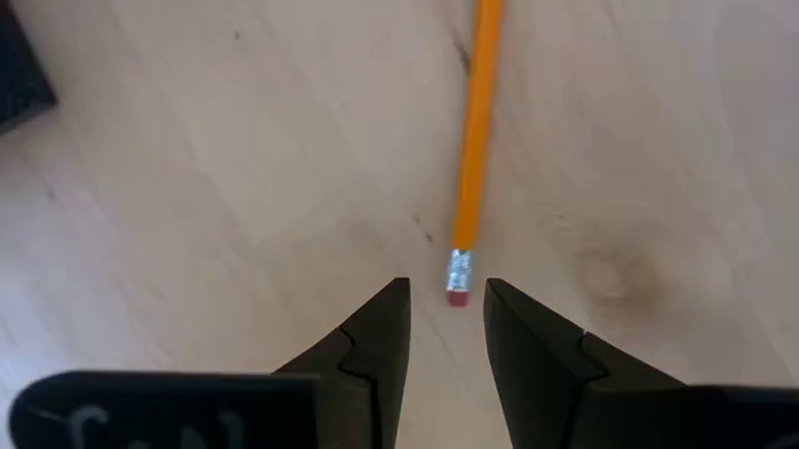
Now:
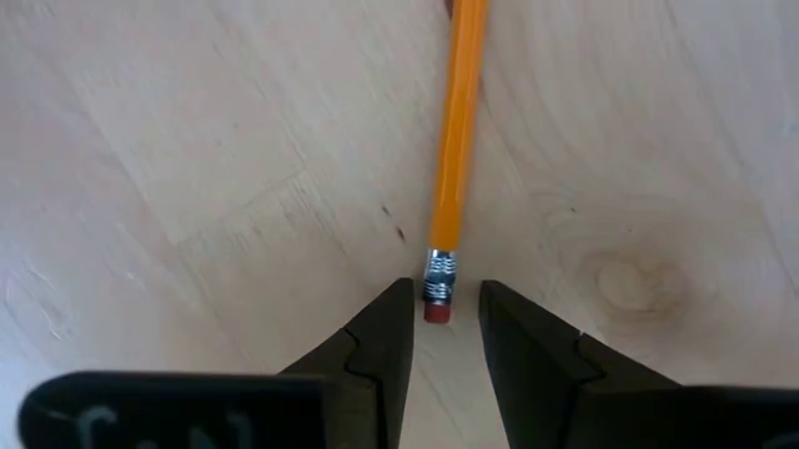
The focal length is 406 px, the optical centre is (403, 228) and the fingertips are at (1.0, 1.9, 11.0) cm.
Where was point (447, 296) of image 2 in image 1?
[465, 285]
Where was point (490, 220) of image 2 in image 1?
[499, 226]
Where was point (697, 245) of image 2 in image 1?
[660, 248]
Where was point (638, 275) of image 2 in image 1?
[617, 269]
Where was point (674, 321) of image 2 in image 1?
[647, 308]
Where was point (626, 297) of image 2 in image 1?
[607, 287]
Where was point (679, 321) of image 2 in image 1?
[651, 308]
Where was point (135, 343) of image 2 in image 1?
[220, 321]
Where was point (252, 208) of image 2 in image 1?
[314, 218]
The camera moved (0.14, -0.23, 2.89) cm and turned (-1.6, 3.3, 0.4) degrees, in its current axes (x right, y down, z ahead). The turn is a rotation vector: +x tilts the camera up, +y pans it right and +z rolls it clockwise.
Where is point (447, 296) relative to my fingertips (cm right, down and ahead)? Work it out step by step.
Same point in image 1: (465, 285)
Lens distortion: small
Without the rotation = (465, 285) rotated by (1.6, -3.3, -0.4) degrees = (441, 273)
Parallax in y = 273 − 296 = -23 px
Pixels from centre = 273 − 228 = 45 px
Depth = (focal length × move down − pixels from centre × move ahead) / parallax = (406 × (-0.23) − 45 × 2.89) / (-23) = (-93.38 − 130.05) / (-23) = -223.43 / (-23) = 9.7 cm
Right of the camera = (x − centre x) × depth / focal length = (447 − 403) × 9.7 / 406 = 1.1 cm
Down from the camera = (y − centre y) × depth / focal length = (296 − 228) × 9.7 / 406 = 1.6 cm
From the fingertips = (right, down, depth) − fingertips = (1.1, 1.6, 9.7) − (1.0, 1.9, 11.0) = (0.1, -0.3, -1.3) cm
Is that point where the fingertips would close? yes
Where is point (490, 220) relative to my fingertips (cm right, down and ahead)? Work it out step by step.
Same point in image 1: (499, 226)
Lens distortion: small
Without the rotation = (499, 226) rotated by (1.6, -3.3, -0.4) degrees = (475, 214)
Parallax in x = 475 − 490 = -15 px
Pixels from centre = 475 − 403 = 72 px
Depth = (focal length × move right − pixels from centre × move ahead) / parallax = (406 × 0.14 − 72 × 2.89) / (-15) = (56.84 − 208.08) / (-15) = -151.24 / (-15) = 10.1 cm
Right of the camera = (x − centre x) × depth / focal length = (490 − 403) × 10.1 / 406 = 2.2 cm
Down from the camera = (y − centre y) × depth / focal length = (220 − 228) × 10.1 / 406 = -0.2 cm
From the fingertips = (right, down, depth) − fingertips = (2.2, -0.2, 10.1) − (1.0, 1.9, 11.0) = (1.2, -2.1, -0.9) cm
Is that point where the fingertips would close? no
